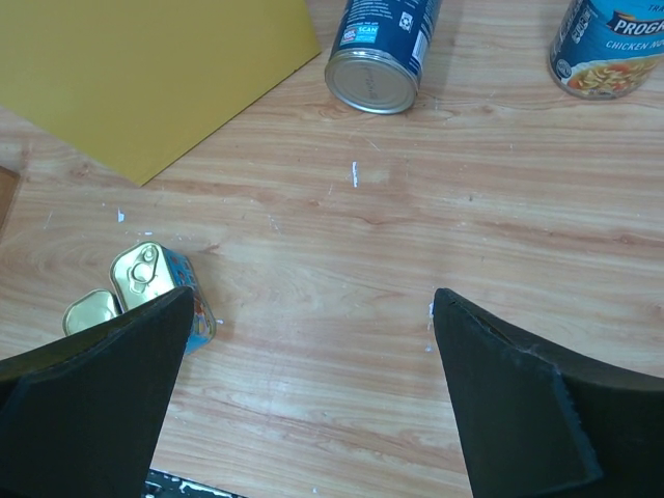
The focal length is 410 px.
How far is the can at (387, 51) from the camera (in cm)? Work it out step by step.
Real size: about 7.5 cm
Edge pixels: (336, 38), (423, 61)
Size in pixels = sqrt((423 - 336)^2 + (61 - 38)^2) = 90 px
Depth = focal length * real size / size in pixels = 410 * 7.5 / 90 = 34.2 cm
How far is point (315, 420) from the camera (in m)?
0.34
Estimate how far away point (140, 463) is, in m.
0.11
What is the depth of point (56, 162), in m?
0.46
